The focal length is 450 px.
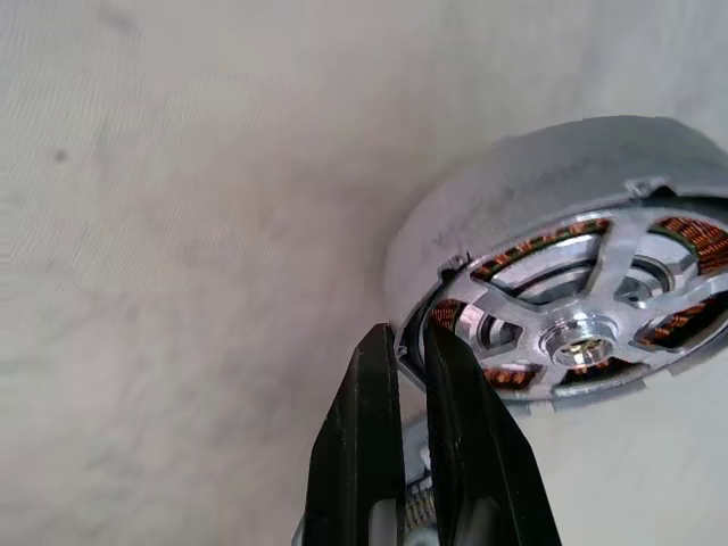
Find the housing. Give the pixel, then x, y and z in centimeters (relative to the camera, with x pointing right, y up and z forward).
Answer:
[547,216], at (3.0, 0.9, 7.0)

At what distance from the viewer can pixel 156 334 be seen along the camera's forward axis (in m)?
0.11

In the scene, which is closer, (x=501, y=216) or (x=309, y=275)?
(x=501, y=216)

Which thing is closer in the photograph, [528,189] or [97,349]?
[528,189]

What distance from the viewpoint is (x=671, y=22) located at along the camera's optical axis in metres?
0.12

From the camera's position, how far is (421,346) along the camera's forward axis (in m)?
0.09

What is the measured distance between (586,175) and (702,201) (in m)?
0.02

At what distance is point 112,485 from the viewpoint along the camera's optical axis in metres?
0.12

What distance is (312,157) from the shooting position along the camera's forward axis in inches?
4.23

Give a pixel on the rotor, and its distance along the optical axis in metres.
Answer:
(593, 323), 0.092 metres

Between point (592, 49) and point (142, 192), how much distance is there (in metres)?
0.12

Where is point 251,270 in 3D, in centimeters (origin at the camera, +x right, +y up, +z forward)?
(-2.6, 0.0, 11.4)

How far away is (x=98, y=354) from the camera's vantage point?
109 millimetres

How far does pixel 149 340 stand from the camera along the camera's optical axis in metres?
0.11

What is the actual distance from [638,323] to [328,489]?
0.243 feet

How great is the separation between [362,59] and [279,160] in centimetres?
3.0

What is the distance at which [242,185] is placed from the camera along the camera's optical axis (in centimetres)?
10.5

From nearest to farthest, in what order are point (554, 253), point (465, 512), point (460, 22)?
1. point (465, 512)
2. point (554, 253)
3. point (460, 22)

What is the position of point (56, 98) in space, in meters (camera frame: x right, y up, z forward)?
(-0.059, 0.034, 0.088)
